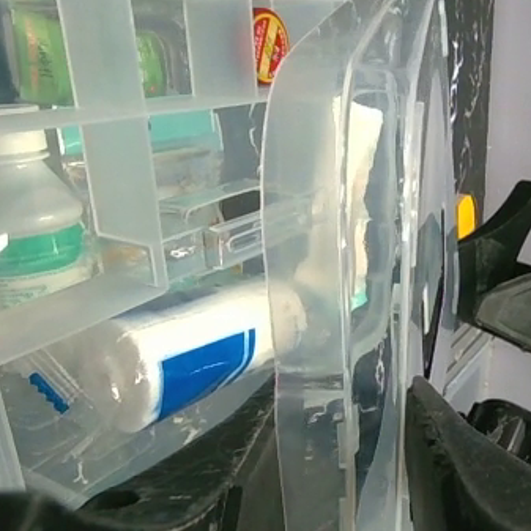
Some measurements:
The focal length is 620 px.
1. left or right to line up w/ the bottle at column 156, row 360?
left
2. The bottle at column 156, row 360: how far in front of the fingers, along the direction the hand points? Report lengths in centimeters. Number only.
1.8
